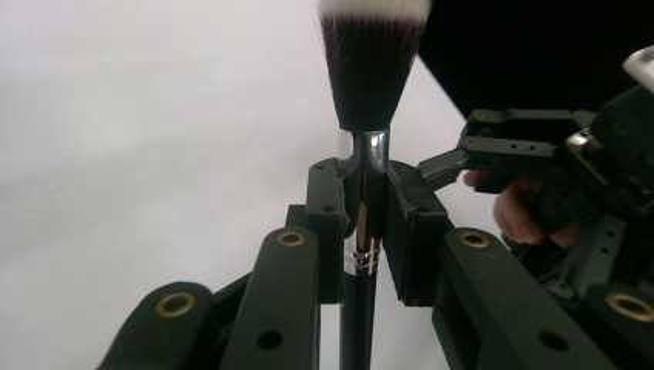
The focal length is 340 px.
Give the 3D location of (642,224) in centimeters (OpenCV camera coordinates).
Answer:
(15.1, 1.9, 15.9)

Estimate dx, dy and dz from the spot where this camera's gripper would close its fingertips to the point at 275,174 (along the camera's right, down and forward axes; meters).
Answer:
(-0.046, -0.009, 0.123)

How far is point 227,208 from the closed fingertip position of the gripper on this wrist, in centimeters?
11.5

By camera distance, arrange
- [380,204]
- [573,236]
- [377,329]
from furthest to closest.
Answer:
[377,329]
[573,236]
[380,204]

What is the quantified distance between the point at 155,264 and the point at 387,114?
0.461 ft

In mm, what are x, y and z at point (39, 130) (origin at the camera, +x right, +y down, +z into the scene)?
(-139, -27, 160)

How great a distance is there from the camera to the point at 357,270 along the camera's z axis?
0.102m

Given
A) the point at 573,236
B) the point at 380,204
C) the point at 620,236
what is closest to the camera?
the point at 380,204

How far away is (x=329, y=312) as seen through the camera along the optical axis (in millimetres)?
215

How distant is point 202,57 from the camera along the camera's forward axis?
0.789 feet

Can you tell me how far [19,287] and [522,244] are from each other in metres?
0.262

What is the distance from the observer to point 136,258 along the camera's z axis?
16.2cm

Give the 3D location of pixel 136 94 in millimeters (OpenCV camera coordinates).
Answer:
(-113, -54, 198)

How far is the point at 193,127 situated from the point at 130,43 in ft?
0.215

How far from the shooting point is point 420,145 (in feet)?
1.214

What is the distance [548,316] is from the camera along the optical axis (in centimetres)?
5.3

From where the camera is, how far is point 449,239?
0.074 metres

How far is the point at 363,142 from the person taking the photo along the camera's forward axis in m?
0.090

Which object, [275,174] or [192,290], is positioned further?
[275,174]

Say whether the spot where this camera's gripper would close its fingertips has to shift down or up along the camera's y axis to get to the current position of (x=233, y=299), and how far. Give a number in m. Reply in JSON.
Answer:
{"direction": "down", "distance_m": 0.022}

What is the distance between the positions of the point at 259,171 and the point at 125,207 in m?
0.085

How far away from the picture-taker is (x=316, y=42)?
33.6cm

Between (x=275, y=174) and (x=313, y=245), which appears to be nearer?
(x=313, y=245)

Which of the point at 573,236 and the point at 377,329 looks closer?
the point at 573,236

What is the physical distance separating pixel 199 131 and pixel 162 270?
0.295ft

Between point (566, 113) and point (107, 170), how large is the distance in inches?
10.00

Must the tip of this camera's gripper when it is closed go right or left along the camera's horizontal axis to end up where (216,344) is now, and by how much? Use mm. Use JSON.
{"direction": "left", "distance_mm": 30}
